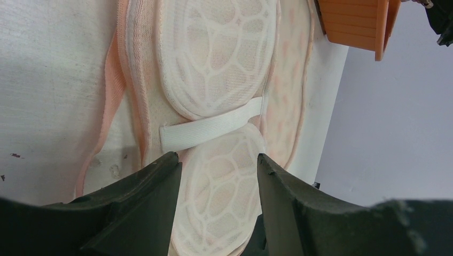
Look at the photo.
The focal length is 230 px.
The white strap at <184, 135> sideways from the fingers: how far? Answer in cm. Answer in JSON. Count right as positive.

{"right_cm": -2.8}

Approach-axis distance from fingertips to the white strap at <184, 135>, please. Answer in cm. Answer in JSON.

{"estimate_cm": 3.3}

